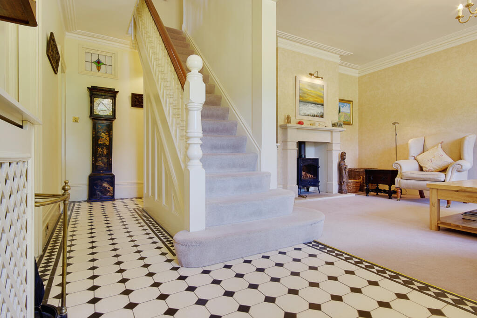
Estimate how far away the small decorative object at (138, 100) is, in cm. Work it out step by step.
Opposite edges: (137, 93), (137, 108)
Actual size ~ 27.6 cm
Apparent size = 108 - 93 = 15 px
Focal length ~ 250 px
Depth = focal length * actual size / apparent size = 250 * 27.6 / 15 = 460.0 cm
